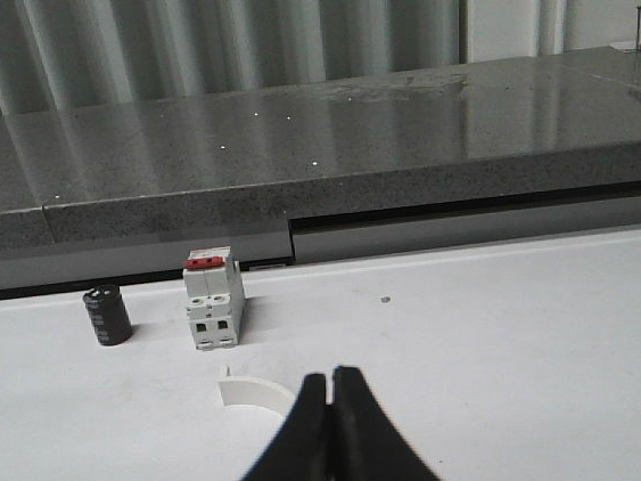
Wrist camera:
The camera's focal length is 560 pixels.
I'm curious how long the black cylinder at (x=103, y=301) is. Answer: approximately 5.2 cm
